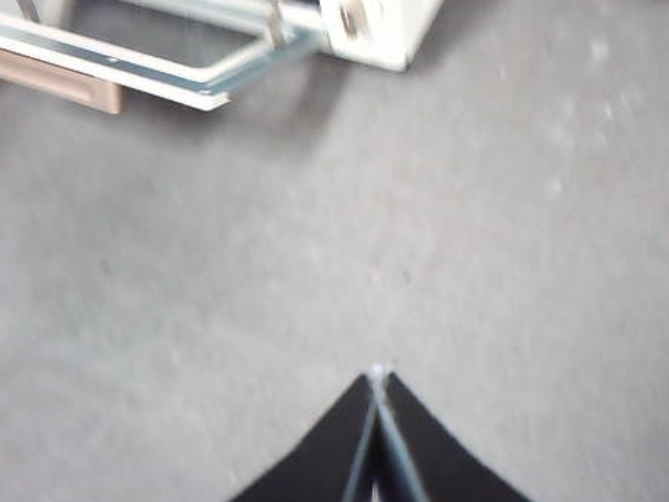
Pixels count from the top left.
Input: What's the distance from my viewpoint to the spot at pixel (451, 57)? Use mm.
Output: 551
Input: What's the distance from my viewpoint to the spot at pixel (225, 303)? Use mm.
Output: 466
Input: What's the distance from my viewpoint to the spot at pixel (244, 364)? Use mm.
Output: 440
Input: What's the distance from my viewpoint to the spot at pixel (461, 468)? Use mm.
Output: 90
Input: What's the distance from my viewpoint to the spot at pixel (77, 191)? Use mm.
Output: 535
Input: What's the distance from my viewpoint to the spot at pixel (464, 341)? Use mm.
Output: 426
